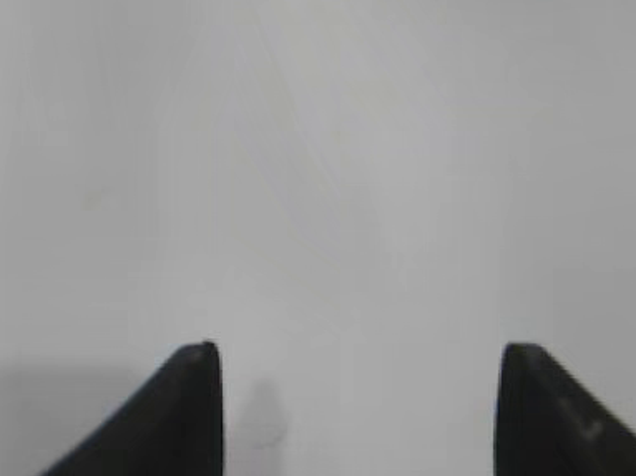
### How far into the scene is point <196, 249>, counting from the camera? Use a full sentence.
From the viewpoint of this photo, point <196, 249> is 31.7 centimetres away.

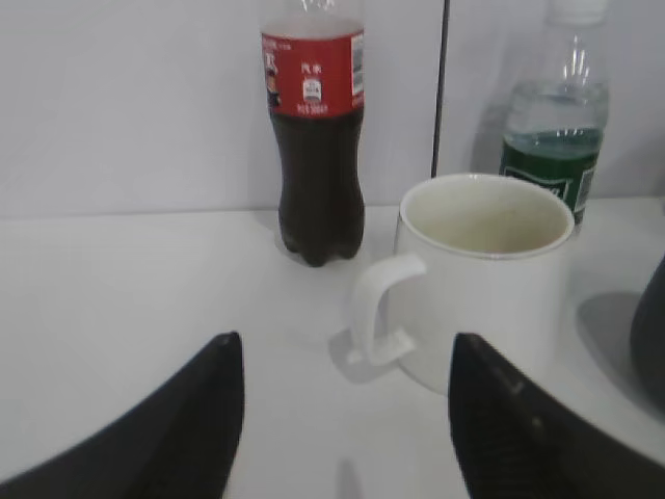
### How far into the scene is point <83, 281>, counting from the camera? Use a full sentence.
From the viewpoint of this photo, point <83, 281> is 35.7 centimetres away.

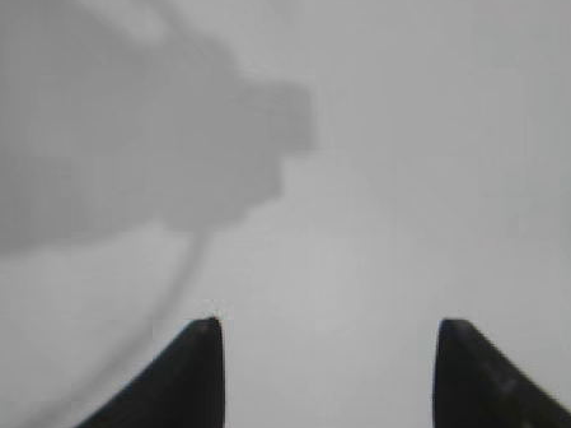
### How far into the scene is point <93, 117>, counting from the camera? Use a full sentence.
From the viewpoint of this photo, point <93, 117> is 18.5 centimetres away.

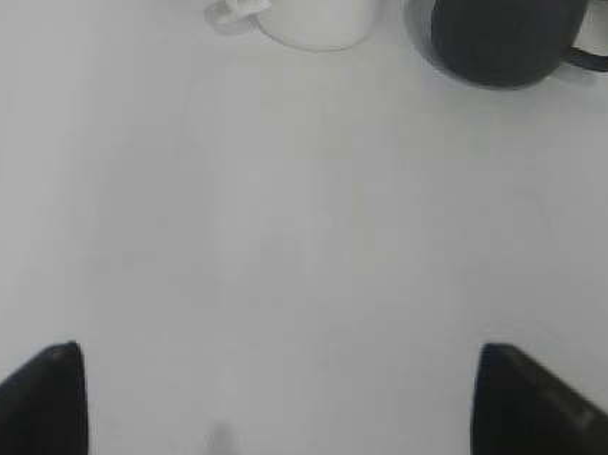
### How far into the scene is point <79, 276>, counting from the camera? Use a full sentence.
From the viewpoint of this photo, point <79, 276> is 33.8 centimetres away.

